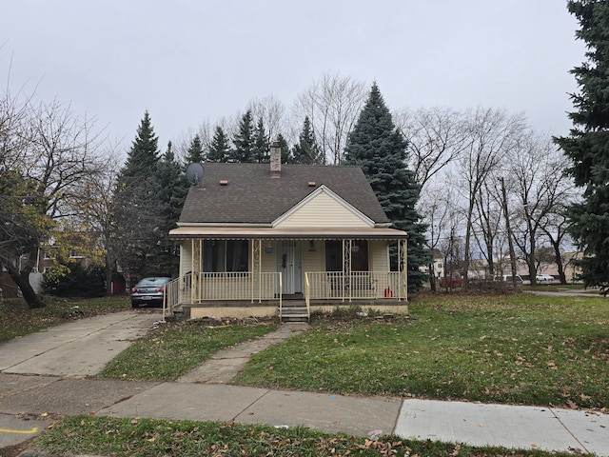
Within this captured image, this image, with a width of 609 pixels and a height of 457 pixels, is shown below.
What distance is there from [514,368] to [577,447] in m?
2.88

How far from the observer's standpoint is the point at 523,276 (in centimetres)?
6669

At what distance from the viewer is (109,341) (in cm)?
1076

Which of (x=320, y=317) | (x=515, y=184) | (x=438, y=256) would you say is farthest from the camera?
(x=438, y=256)

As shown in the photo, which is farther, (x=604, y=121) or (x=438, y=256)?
(x=438, y=256)

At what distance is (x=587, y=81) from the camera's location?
8125mm

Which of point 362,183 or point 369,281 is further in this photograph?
point 362,183

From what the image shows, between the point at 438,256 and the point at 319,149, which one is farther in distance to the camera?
the point at 438,256

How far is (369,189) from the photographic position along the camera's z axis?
19625mm

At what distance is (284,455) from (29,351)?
816 cm

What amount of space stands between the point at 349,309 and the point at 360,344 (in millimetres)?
4516

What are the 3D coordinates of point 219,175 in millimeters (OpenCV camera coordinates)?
(-3867, -2398, 19656)

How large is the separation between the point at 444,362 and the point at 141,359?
5.75m

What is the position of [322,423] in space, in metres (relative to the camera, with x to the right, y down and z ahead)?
(0.20, 2.22, 4.94)

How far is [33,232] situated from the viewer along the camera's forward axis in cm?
1340

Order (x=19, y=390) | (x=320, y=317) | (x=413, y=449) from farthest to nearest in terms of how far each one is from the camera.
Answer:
(x=320, y=317)
(x=19, y=390)
(x=413, y=449)

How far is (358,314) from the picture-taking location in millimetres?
13633

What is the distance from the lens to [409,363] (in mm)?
7320

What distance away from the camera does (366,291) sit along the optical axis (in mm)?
14414

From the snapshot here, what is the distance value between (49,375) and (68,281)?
22.0 meters

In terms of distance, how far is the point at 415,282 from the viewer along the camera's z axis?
2359cm

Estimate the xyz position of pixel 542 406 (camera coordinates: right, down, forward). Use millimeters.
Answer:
(3061, 2279, 5559)

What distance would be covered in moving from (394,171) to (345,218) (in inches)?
325
